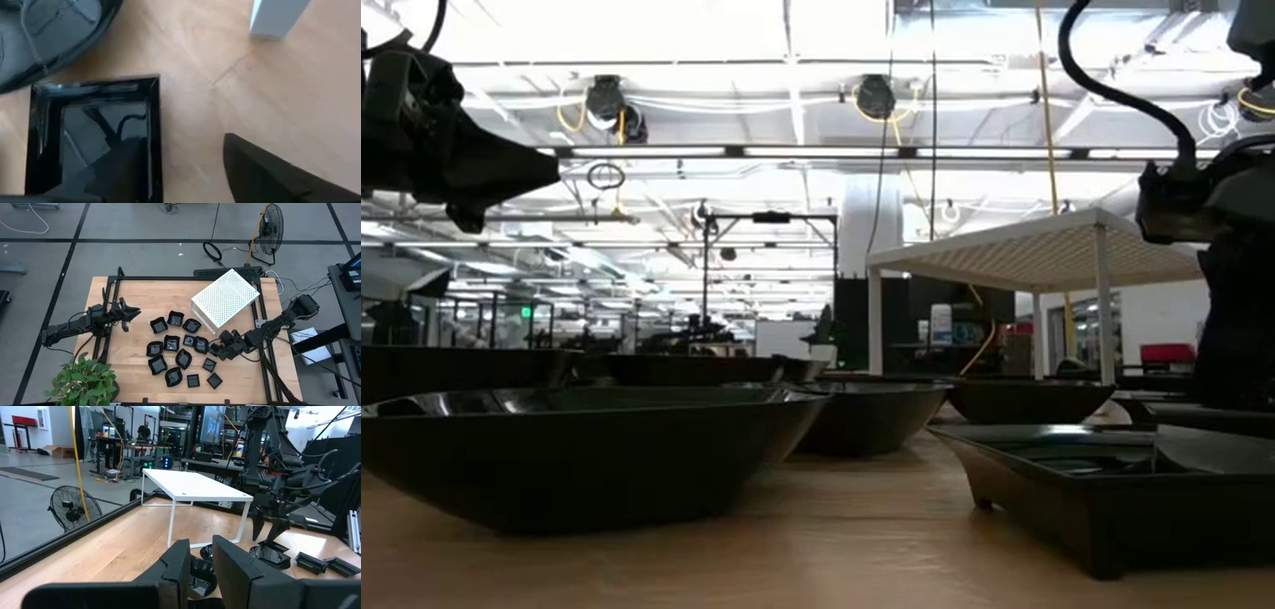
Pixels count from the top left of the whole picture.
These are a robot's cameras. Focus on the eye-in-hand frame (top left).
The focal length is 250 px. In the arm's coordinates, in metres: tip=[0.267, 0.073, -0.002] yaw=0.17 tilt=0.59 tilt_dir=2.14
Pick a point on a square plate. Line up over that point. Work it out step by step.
Square plate: at (96, 150)
Where the gripper would land: (181, 143)
Error right in the picture ≈ -0.038 m
Error up in the picture ≈ -0.003 m
Picture right, in the arm's axes = (cos(yaw), sin(yaw)) = (cos(0.17), sin(0.17)) = (0.986, 0.169)
Picture up, in the arm's axes = (-sin(yaw), cos(yaw)) = (-0.169, 0.986)
Move = error right * picture right + error up * picture up = -0.038 * (0.986, 0.169) + (-0.003) * (-0.169, 0.986) = (-0.037, -0.009) m
Target = tip + move = (0.267, 0.073) + (-0.037, -0.009) = (0.230, 0.064) m
Length of the move = sqrt((-0.037)^2 + (-0.009)^2) = 0.038 m
Already lined up (within 0.02 m)? 0.038 >= 0.02, so no
